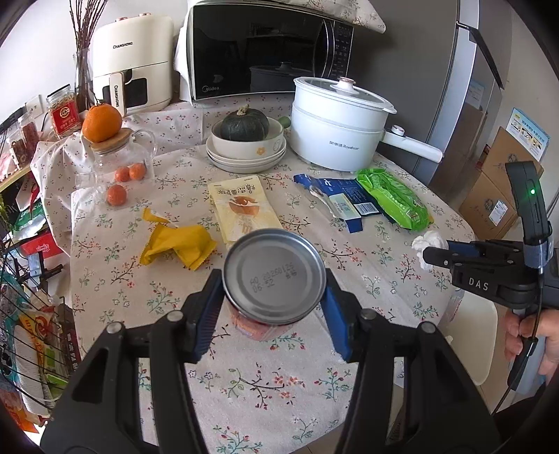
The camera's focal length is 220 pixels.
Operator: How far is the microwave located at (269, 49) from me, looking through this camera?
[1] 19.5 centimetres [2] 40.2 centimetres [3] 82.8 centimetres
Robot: 2
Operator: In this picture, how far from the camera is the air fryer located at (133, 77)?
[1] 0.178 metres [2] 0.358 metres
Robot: 2
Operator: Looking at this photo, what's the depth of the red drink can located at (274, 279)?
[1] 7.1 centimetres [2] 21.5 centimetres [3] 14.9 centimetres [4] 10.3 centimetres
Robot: 4
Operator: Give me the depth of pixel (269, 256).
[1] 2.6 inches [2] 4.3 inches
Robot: 2
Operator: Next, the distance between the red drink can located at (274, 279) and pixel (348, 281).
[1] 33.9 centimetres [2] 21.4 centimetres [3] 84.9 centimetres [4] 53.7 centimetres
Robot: 2
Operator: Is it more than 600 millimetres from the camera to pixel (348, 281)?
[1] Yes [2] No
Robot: 2
